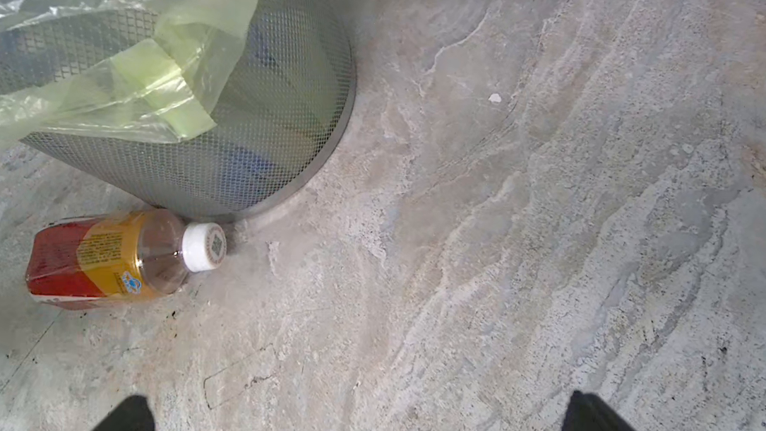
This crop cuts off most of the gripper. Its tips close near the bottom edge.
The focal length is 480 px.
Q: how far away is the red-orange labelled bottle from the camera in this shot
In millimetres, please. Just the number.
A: 316
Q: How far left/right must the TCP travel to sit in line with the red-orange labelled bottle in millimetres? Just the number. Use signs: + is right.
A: -163
